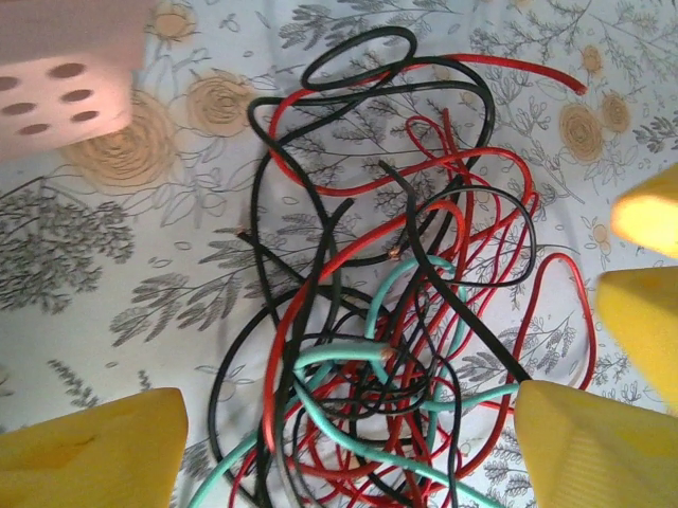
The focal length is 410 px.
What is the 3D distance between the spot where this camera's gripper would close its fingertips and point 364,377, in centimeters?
7.6

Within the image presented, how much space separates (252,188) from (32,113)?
0.249 feet

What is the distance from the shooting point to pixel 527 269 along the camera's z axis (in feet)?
0.744

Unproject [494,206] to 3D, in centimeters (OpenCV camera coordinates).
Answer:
(8.2, -2.6, 22.3)

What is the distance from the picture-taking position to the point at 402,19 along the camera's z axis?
21.4cm

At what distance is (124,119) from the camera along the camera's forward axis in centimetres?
14.5

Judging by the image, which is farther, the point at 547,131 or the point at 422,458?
the point at 547,131

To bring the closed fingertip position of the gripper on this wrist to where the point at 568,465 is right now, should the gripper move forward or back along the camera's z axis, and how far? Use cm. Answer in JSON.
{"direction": "back", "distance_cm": 2.1}

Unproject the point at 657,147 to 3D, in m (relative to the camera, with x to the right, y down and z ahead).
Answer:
(0.224, -0.076, 0.290)

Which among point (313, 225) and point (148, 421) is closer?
point (148, 421)

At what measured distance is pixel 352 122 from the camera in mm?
195

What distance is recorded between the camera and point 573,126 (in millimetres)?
257

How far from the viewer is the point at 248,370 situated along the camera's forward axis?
163 mm

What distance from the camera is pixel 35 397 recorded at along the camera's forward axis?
5.32 inches

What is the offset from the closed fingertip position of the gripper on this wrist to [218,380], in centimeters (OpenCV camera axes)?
(-4.8, 1.3, 6.1)

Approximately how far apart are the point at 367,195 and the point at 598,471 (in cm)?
14.6

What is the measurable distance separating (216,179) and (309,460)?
0.121 m

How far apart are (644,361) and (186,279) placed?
149mm

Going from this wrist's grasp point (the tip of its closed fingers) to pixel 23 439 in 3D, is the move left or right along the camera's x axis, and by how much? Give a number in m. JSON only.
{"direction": "left", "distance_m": 0.056}

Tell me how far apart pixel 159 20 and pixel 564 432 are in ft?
0.635

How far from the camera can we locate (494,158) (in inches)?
8.97

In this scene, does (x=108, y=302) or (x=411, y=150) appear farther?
(x=411, y=150)

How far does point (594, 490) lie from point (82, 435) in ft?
0.283

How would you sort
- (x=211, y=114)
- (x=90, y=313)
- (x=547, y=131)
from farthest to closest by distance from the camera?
(x=547, y=131) > (x=211, y=114) > (x=90, y=313)

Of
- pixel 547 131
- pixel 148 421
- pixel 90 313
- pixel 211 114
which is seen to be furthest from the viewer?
pixel 547 131

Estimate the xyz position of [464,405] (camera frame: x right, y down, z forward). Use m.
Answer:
(0.054, 0.067, 0.183)

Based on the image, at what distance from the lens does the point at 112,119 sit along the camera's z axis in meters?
0.140
